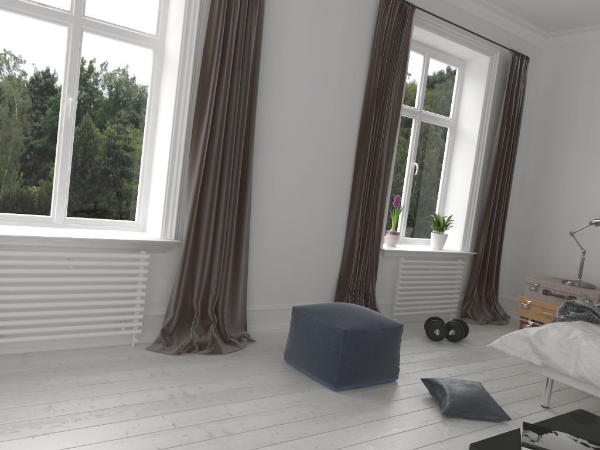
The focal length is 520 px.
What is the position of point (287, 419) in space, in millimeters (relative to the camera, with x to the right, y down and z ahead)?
(-61, 943, 2524)

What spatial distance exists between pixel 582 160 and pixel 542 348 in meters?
2.93

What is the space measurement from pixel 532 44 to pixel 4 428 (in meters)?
5.63

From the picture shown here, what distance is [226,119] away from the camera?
340cm

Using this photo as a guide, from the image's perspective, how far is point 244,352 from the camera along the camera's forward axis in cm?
341

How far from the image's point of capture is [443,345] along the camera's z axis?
164 inches

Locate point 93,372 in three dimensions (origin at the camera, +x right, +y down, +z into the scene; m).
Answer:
(-1.11, 0.79, 2.78)

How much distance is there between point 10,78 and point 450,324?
11.9ft

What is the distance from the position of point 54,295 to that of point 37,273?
0.54 feet

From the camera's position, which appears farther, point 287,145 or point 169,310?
point 287,145

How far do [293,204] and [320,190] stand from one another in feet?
0.89

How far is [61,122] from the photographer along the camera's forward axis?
10.6 feet

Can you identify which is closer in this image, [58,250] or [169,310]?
[58,250]

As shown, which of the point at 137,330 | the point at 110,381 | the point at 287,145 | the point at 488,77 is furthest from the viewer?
the point at 488,77

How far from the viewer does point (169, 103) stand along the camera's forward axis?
3384 millimetres

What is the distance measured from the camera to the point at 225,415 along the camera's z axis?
97.8 inches

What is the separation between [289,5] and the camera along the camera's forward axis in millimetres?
3665

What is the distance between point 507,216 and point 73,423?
4.55 metres

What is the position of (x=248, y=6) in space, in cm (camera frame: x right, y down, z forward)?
(-34, -143, 340)

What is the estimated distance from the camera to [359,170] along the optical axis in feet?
13.7

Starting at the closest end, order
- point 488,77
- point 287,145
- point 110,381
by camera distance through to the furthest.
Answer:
point 110,381 → point 287,145 → point 488,77

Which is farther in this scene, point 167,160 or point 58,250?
point 167,160

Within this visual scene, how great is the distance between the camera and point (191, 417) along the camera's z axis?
7.93 feet
